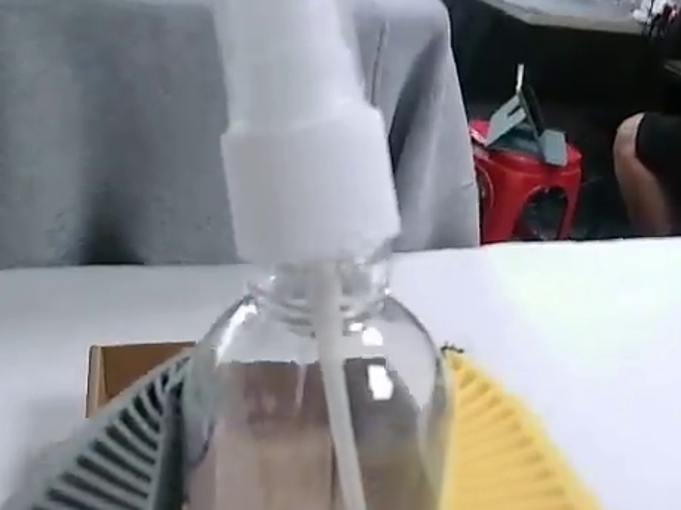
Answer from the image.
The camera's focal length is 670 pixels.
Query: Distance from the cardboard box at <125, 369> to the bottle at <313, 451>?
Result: 0.254 meters
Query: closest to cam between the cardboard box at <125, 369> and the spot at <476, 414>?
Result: the spot at <476, 414>
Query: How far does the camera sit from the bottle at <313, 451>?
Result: 0.093 meters
